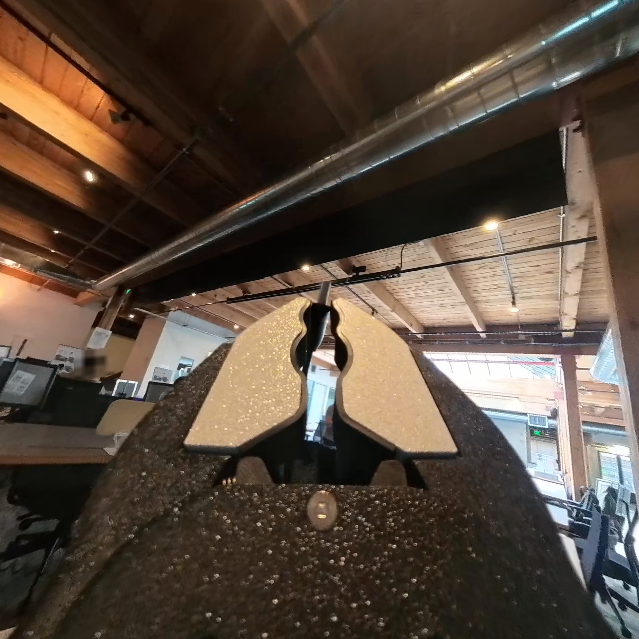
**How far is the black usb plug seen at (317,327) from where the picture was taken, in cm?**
It's 13 cm away.

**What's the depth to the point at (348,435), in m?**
Somewhere near 0.07 m.

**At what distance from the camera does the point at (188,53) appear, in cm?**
I'd say 199 cm.

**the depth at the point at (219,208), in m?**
About 3.61 m.

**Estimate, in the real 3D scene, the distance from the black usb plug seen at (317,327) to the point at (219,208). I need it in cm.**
Around 401 cm.

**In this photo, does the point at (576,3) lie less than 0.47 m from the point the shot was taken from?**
Nope

